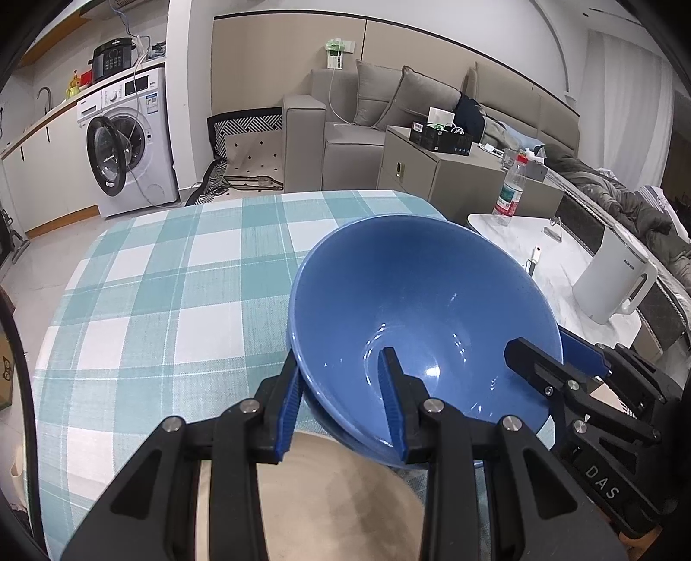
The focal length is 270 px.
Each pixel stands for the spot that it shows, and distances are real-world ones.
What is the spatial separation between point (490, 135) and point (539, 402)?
160.6 cm

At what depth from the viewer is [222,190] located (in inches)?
55.52

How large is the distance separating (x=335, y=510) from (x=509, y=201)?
2.654 feet

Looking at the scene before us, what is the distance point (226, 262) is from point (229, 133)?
1.75 meters

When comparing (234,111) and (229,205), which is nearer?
(229,205)

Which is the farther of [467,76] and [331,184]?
[467,76]

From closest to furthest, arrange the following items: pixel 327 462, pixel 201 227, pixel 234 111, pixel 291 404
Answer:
1. pixel 291 404
2. pixel 327 462
3. pixel 201 227
4. pixel 234 111

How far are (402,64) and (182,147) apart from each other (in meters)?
1.60

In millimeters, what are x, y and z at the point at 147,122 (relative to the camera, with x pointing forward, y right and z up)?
(899, -1030, 863)

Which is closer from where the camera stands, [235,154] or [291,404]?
[291,404]

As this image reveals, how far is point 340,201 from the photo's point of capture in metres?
0.47

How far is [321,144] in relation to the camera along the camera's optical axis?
110.4 centimetres

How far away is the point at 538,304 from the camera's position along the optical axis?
14.9 cm

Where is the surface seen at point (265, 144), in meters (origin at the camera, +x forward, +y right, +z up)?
(1.692, -0.574, 1.047)

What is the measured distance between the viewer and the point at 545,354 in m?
0.11

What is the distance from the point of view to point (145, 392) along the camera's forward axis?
7.38 inches

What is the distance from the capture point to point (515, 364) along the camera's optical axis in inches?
5.03

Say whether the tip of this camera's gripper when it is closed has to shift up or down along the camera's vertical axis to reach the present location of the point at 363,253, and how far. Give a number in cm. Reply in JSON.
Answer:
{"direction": "up", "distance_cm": 5.7}

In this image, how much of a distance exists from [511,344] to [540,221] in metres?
0.99

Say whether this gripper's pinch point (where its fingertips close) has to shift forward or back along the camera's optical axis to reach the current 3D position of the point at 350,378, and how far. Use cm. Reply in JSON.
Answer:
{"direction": "forward", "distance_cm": 2.7}

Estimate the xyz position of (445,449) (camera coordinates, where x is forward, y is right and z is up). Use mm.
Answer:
(56, 27, -43)

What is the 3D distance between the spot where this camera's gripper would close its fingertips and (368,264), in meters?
0.07

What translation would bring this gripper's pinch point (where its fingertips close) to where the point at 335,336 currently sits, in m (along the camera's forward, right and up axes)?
(0.030, -0.005, 0.004)

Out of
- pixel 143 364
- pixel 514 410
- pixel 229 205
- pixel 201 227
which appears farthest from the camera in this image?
pixel 229 205

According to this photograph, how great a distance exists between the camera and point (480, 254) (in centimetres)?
18.3

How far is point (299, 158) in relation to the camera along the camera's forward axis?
1135 mm

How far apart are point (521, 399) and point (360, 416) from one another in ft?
0.33
